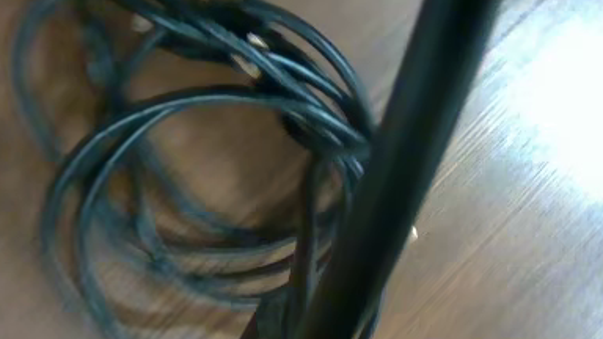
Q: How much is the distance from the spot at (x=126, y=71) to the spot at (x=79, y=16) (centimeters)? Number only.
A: 2.9
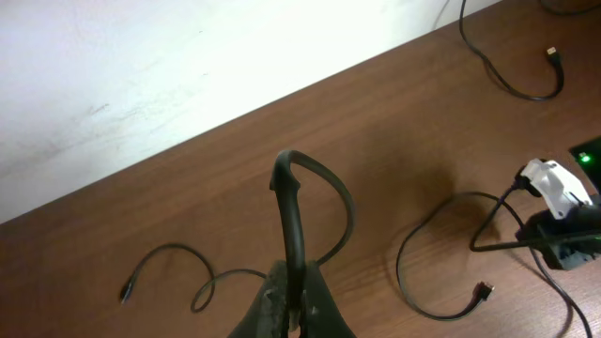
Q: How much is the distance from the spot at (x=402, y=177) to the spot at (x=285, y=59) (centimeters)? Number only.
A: 31.6
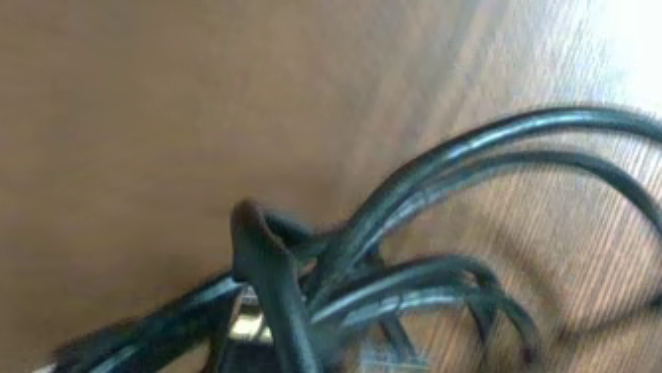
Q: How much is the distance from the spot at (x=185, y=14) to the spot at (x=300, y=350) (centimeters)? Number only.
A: 16.5
